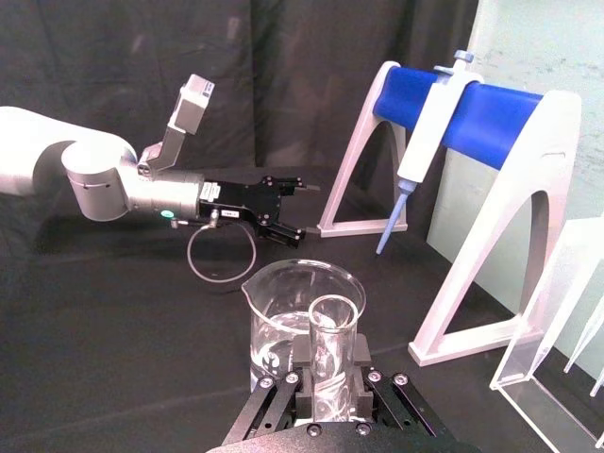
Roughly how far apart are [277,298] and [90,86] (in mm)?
647

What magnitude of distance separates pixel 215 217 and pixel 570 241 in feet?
1.126

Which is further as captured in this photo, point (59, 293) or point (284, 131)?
point (284, 131)

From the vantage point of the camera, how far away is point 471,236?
340 mm

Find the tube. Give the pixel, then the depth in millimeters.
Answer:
(333, 354), 136 millimeters

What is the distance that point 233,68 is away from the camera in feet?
2.497

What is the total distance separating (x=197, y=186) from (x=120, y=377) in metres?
0.215

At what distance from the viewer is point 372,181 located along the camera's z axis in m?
0.979

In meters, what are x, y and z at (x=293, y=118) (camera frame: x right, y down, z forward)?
(-0.017, -0.256, 0.875)

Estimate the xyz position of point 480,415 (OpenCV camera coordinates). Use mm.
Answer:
(168, 177, 345)

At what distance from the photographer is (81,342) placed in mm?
380

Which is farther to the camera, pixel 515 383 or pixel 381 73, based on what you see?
pixel 381 73

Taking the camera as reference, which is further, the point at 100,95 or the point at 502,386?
the point at 100,95

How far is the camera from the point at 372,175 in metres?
0.970

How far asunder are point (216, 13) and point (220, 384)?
0.669 metres

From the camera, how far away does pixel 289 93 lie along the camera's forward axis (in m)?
0.844

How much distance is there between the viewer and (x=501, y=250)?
2.695 ft

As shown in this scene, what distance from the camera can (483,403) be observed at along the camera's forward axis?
1.171 feet
